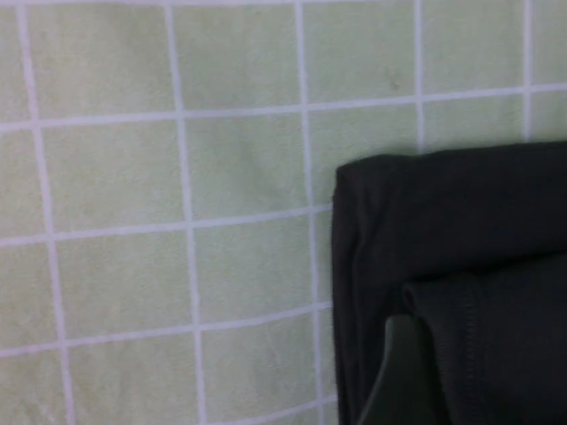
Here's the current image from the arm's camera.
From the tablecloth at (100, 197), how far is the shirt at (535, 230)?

17.4 cm

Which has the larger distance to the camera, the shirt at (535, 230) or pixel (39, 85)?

the shirt at (535, 230)

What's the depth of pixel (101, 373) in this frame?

23.0 cm

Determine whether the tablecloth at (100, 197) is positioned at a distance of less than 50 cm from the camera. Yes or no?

yes

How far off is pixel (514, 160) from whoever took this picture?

24.0 cm

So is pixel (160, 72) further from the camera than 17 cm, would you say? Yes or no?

yes

